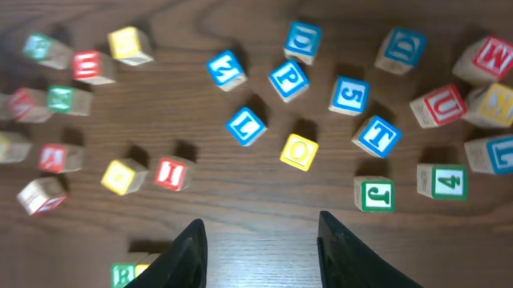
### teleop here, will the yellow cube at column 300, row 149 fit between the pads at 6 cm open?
Yes.

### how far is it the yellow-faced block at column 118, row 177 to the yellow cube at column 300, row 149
20.1 cm.

